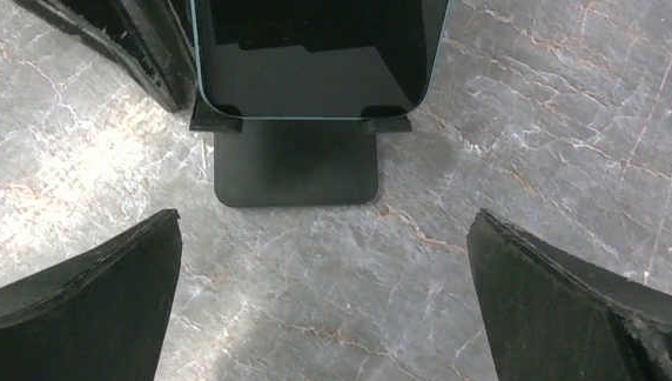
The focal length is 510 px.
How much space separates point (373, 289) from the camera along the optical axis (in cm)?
22.6

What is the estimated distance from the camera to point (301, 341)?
0.223 metres

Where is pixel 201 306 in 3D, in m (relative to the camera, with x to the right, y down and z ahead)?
(-0.058, 0.049, 0.220)

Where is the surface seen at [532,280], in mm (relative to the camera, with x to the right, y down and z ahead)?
(40, 18, 104)

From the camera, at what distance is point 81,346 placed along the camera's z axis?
90 millimetres

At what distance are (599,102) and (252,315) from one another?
0.616 feet

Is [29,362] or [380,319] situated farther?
[380,319]

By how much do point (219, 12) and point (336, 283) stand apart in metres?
0.131

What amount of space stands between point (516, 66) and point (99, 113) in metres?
0.192

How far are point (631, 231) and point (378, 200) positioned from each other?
0.388 ft

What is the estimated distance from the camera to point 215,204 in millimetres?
224

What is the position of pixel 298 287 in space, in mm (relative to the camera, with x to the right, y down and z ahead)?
(-16, 42, 224)

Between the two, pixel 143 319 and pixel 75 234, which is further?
pixel 75 234

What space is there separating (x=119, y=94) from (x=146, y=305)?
13.5cm

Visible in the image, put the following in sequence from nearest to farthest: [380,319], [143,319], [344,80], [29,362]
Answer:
1. [29,362]
2. [143,319]
3. [344,80]
4. [380,319]

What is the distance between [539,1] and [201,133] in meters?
0.172

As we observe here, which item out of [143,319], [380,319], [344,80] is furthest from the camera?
[380,319]

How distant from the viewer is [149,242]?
12.2cm

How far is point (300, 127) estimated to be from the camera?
0.731 ft

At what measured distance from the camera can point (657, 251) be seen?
23.6cm

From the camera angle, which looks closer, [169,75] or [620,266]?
[169,75]

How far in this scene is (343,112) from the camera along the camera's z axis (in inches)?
6.43

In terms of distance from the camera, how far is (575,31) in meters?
0.240
